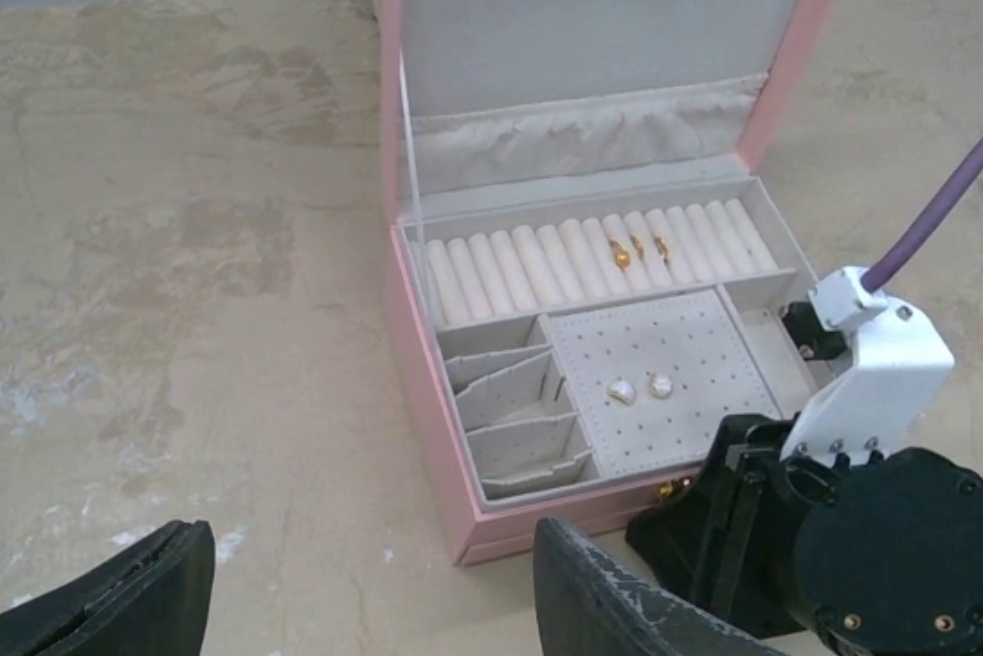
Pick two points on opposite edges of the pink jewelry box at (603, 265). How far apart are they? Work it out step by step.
Real size: about 23.8 cm
Edges: (391, 265), (809, 265)
Apparent size = 809 - 391 = 418 px
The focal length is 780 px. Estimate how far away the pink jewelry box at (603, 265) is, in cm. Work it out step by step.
Depth = focal length * real size / apparent size = 780 * 23.8 / 418 = 44.4 cm
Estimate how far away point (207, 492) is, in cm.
42.8
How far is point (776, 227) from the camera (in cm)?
44.8
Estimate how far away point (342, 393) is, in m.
0.462
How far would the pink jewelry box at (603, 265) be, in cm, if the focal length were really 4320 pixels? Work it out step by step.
Depth = focal length * real size / apparent size = 4320 * 23.8 / 418 = 246.0 cm
